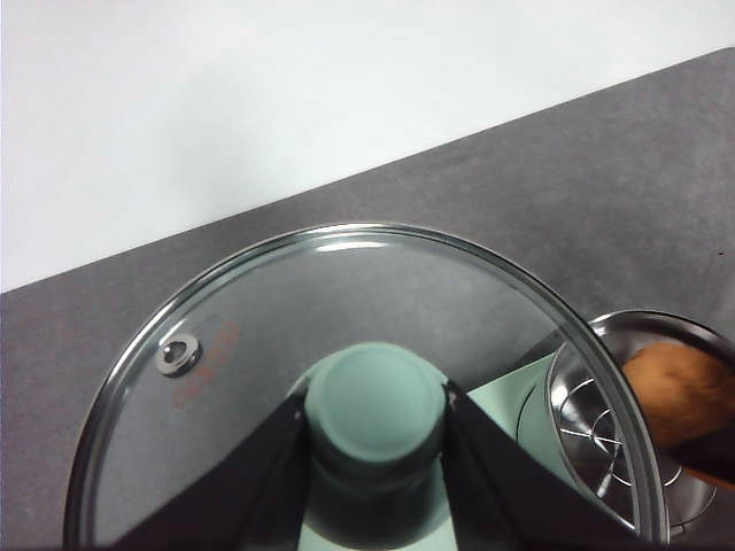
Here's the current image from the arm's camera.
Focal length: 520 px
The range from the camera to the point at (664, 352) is 372 mm.
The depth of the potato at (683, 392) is 359 mm.
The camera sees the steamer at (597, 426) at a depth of 376 mm.
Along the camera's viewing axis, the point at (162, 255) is 565 mm out.
